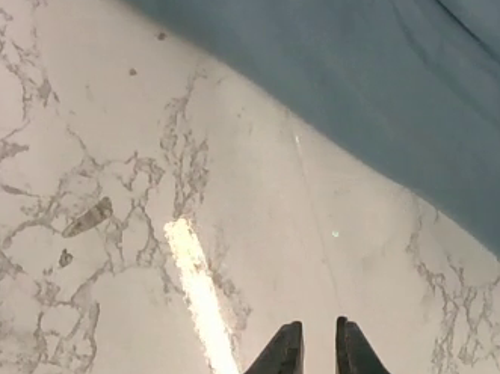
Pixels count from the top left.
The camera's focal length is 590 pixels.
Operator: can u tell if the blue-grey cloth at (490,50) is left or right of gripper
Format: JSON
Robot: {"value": "right"}
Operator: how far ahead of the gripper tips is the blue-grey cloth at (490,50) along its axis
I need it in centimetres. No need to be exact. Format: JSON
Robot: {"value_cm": 27}
